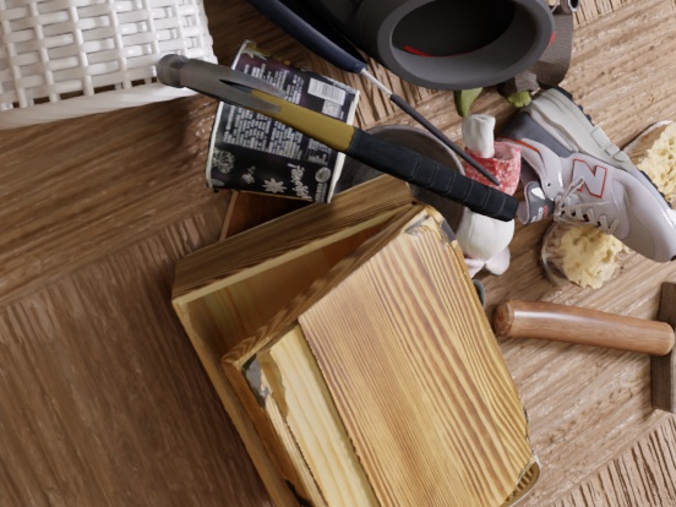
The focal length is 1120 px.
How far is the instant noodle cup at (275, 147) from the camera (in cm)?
98.4
